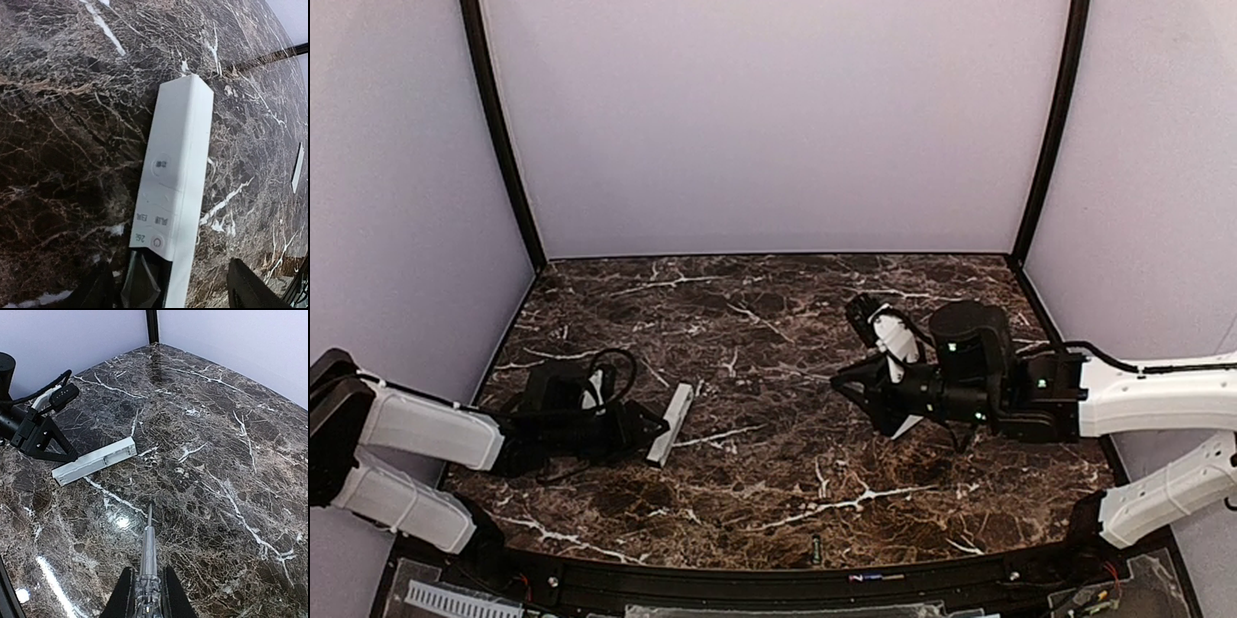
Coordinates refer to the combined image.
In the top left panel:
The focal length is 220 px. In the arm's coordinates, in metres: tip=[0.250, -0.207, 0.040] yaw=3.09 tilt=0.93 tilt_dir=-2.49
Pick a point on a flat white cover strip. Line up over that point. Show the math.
Flat white cover strip: at (297, 168)
Going straight down, the gripper lands at: (168, 270)
Offset right in the picture ≈ 0.402 m
Offset up in the picture ≈ 0.060 m
Picture right, in the arm's axes = (cos(yaw), sin(yaw)) = (cos(3.09), sin(3.09)) = (-0.999, 0.052)
Picture up, in the arm's axes = (-sin(yaw), cos(yaw)) = (-0.052, -0.999)
Move = offset right · picture right + offset up · picture up = 0.402 · (-0.999, 0.052) + 0.060 · (-0.052, -0.999) = (-0.405, -0.039) m
Goal = tip + move = (0.250, -0.207) + (-0.405, -0.039) = (-0.155, -0.246) m
Length of the move = √((-0.405)² + (-0.039)²) = 0.407 m
Lined up before the move (within 0.02 m)? 0.407 ≥ 0.02, so no
